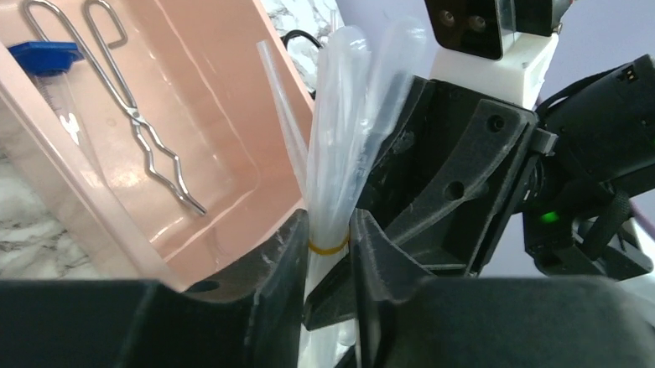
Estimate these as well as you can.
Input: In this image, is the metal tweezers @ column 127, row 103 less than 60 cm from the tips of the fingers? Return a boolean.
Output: True
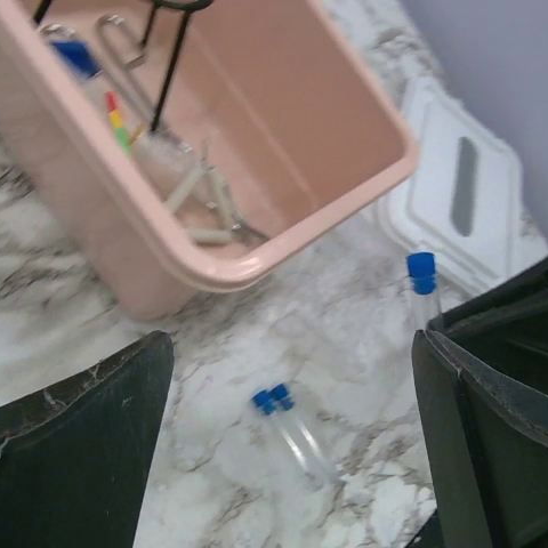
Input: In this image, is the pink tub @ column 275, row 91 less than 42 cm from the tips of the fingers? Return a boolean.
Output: True
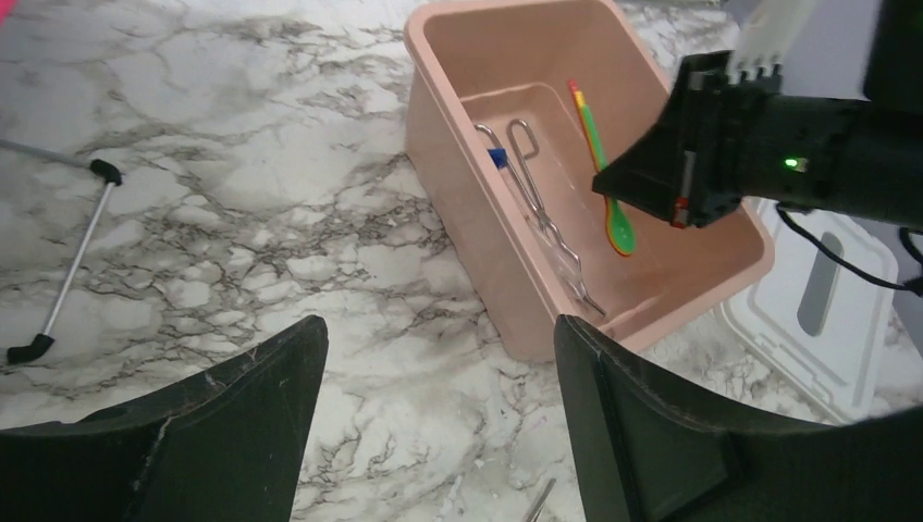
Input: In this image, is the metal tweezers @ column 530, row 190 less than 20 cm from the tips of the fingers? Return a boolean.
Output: False
